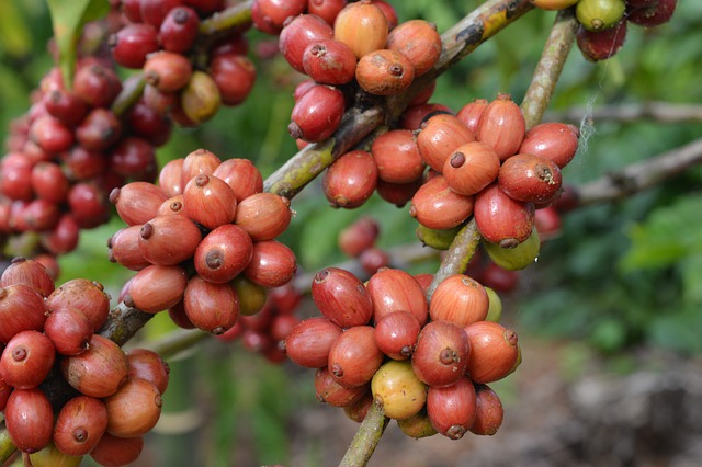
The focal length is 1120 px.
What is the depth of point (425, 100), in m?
0.296
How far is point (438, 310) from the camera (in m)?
0.252
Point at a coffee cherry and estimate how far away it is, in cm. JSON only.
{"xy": [97, 368], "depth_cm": 24.5}
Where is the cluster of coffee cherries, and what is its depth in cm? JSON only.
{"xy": [408, 349], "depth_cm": 24.2}
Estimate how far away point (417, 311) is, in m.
0.252
